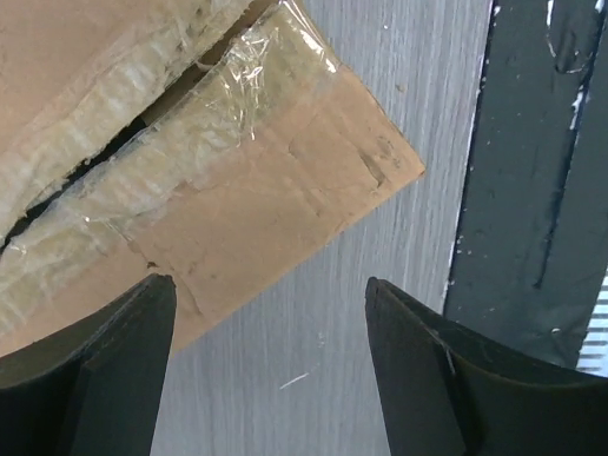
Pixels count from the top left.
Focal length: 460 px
Question: Taking the spot at [398, 183] as the reference, how far behind it is the spot at [567, 147] in depth? [mm] A rough figure will do.
Answer: 108 millimetres

Question: Length of the straight line joining the spot at [197, 278] and the spot at [14, 271]? [mm] A rough figure will do.
Answer: 77 millimetres

Question: Pick the nearer of the spot at [481, 207] and the spot at [14, 271].
Answer: the spot at [14, 271]

